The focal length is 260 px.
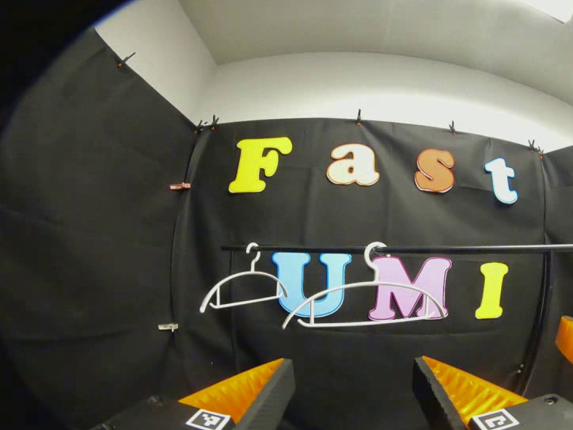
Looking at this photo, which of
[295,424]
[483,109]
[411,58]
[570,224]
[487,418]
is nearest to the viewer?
[487,418]

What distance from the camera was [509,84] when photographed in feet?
4.117

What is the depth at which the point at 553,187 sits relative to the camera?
71.1cm

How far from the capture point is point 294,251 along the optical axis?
2.203 feet

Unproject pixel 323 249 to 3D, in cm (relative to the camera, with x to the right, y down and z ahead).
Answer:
(8.7, 9.5, 59.7)

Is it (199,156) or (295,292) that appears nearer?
(295,292)

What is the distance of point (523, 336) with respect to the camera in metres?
0.684

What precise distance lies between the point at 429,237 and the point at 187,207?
118.0 centimetres

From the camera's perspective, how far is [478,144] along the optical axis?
956mm

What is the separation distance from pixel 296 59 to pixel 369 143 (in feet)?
4.932

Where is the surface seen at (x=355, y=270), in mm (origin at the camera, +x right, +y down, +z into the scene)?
(288, 266, 1013)

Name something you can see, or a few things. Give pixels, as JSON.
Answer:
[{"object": "large hanger", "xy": [367, 306]}, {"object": "small hanger", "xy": [241, 293]}, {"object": "black rail", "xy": [402, 250]}]

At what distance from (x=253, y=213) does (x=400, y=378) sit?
1.090 metres

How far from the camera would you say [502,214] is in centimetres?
85.5

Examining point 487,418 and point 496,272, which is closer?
point 487,418

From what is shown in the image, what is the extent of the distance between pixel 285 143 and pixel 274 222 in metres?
0.460

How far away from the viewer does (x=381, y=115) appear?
48.91 inches

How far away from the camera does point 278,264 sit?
1087mm
